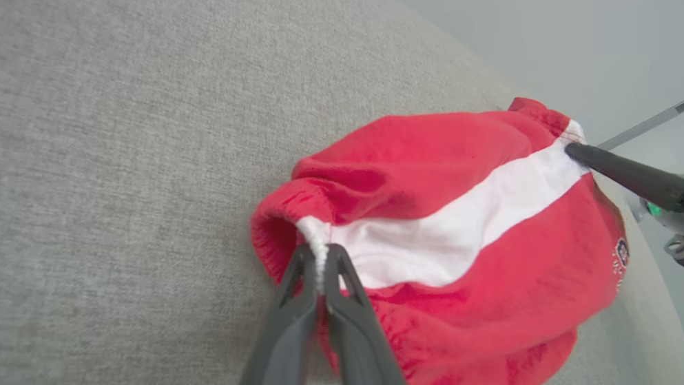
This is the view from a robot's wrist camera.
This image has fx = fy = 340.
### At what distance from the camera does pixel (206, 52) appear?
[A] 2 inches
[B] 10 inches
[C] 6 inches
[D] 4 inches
[C]

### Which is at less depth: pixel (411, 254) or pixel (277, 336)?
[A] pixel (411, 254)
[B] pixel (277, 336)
[B]

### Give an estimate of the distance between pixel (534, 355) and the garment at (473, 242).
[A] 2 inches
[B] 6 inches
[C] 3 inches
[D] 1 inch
[C]

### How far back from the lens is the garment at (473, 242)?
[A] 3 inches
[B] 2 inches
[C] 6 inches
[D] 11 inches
[C]

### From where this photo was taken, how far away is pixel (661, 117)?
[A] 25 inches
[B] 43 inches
[B]

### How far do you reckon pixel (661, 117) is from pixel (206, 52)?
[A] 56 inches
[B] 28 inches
[A]

